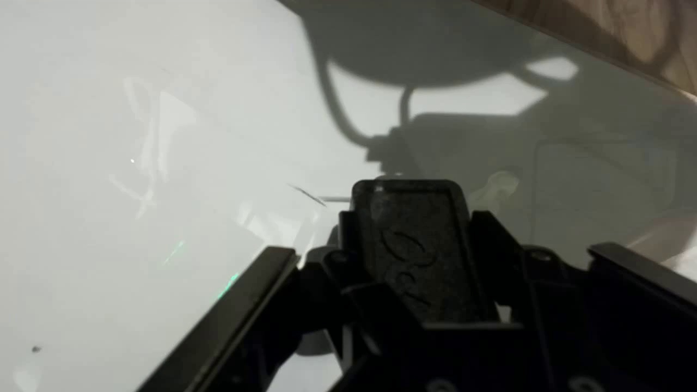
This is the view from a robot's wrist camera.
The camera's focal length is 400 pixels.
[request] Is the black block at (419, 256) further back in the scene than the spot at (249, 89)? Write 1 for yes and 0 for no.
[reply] 0
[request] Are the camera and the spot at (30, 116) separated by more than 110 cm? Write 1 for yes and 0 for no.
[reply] 0
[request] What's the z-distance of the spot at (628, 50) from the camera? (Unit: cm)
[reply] Roughly 42 cm from the viewpoint.
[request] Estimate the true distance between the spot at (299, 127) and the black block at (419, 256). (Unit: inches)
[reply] Around 14 in, point to point.
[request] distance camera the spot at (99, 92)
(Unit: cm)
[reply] About 49 cm.
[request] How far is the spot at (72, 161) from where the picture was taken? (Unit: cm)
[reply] That's 50 cm.
